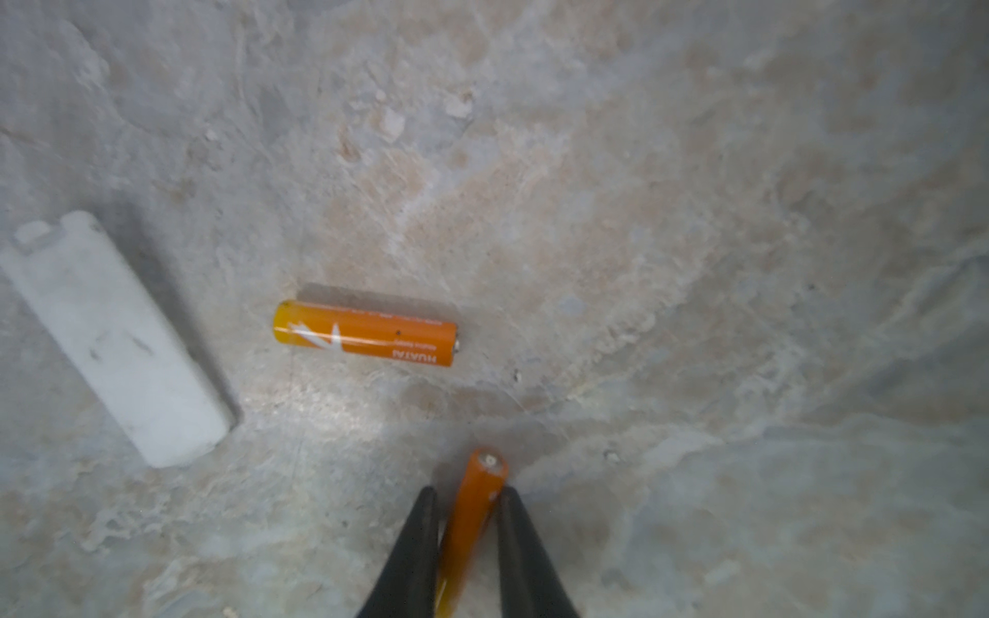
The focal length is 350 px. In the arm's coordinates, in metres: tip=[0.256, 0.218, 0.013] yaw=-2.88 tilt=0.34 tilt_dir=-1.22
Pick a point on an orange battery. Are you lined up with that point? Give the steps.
Orange battery: at (372, 333)
Going straight down, the gripper lands at: (464, 506)
Offset right in the image ≈ -0.021 m
Offset up in the image ≈ 0.046 m
Image right, in the arm's axes = (cos(yaw), sin(yaw)) = (cos(-2.88), sin(-2.88)) = (-0.966, -0.259)
Image up, in the arm's axes = (-sin(yaw), cos(yaw)) = (0.259, -0.966)
Move = offset right · image right + offset up · image up = -0.021 · (-0.966, -0.259) + 0.046 · (0.259, -0.966) = (0.032, -0.039) m
Target = tip + move = (0.256, 0.218) + (0.032, -0.039) = (0.288, 0.179) m
Length of the move = √(0.032² + (-0.039)²) = 0.050 m
Lined up (within 0.02 m)? 0.050 ≥ 0.02, so no
